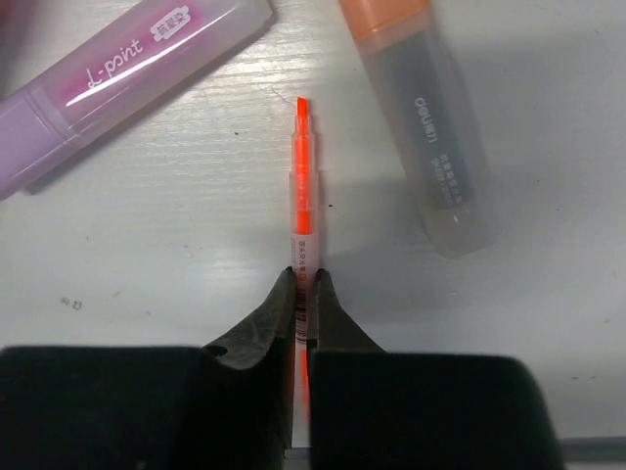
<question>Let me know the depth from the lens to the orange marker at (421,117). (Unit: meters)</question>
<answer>0.118 meters, roughly.</answer>
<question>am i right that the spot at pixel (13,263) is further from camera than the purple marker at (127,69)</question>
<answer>yes</answer>
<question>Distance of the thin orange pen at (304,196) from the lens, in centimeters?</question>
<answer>Looks like 13.3 centimeters.</answer>
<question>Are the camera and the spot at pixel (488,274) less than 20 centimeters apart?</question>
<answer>yes</answer>
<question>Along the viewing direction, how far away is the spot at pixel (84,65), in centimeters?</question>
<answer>11.5 centimeters or so.</answer>
